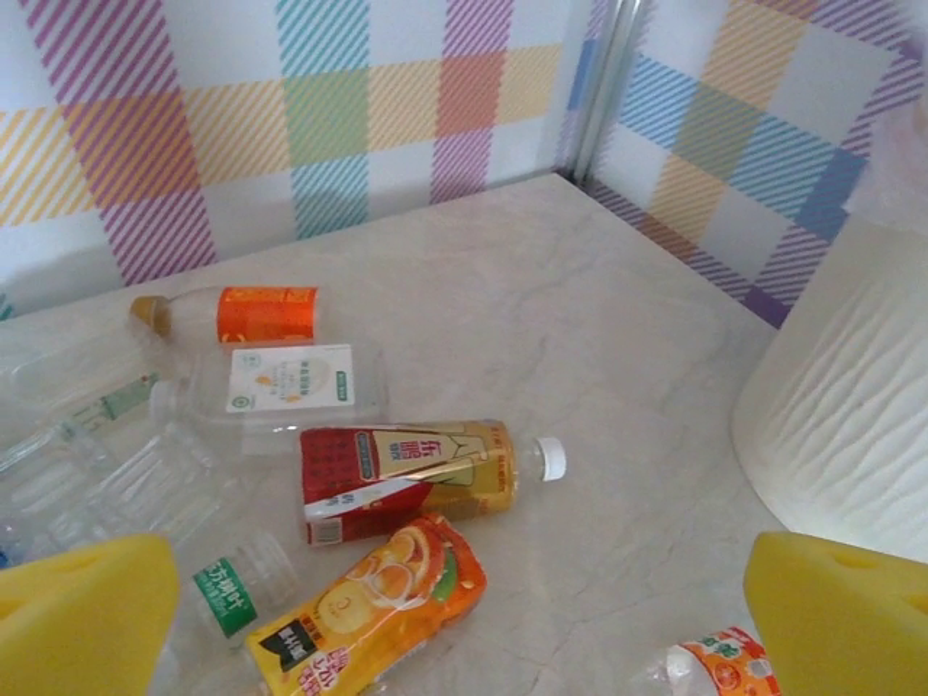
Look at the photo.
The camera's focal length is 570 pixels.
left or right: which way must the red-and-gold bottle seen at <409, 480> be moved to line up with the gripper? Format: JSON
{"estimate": "right"}

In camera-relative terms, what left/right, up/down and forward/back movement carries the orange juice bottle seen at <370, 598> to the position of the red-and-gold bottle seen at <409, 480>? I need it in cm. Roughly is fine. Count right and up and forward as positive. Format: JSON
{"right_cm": 2, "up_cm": 5, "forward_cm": 5}

